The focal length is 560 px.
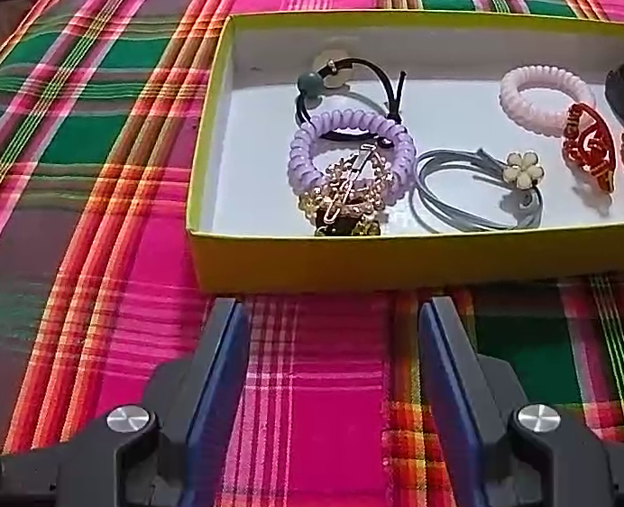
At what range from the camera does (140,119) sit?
0.26 meters

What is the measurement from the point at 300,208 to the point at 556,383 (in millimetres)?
121

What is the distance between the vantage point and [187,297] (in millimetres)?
201

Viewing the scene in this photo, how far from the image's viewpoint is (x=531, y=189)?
22.4 cm

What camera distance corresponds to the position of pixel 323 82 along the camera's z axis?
10.53 inches

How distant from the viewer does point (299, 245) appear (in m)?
0.18

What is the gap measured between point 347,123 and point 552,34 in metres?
0.14

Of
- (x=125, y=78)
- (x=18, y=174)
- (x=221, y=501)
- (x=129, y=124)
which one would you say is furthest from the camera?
(x=125, y=78)

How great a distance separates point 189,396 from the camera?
0.09 metres

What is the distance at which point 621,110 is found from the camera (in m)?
0.26

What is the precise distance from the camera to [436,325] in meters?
0.11

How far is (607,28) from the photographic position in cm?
27.1

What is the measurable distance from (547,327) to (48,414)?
18.0cm

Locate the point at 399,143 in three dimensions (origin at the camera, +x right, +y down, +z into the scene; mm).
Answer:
(38, -47, 235)

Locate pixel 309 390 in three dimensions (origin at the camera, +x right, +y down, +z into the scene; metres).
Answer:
(-0.001, 0.045, 0.180)

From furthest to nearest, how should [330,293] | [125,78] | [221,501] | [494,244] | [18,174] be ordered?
1. [125,78]
2. [18,174]
3. [330,293]
4. [494,244]
5. [221,501]

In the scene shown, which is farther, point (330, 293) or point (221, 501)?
point (330, 293)

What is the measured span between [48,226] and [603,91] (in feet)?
0.97

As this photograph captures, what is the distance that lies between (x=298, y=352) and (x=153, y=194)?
3.82 inches

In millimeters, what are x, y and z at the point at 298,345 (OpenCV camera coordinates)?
(-5, 32, 190)

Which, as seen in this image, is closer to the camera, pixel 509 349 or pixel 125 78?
pixel 509 349

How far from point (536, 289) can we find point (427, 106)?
11.3 centimetres

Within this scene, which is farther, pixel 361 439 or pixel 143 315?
pixel 143 315
